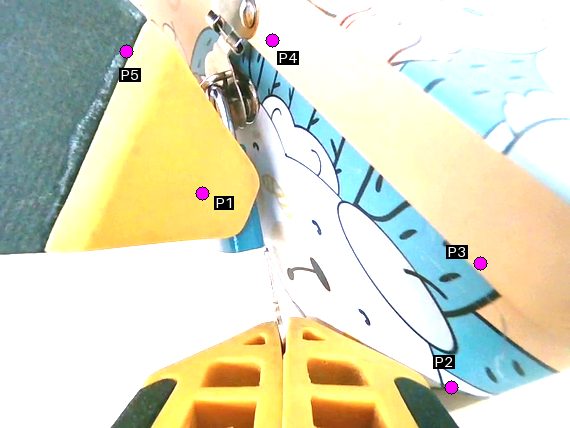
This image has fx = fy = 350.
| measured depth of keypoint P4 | 6 centimeters |
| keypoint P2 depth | 6 centimeters |
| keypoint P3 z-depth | 4 centimeters |
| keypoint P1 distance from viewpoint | 6 centimeters |
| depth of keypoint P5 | 5 centimeters |
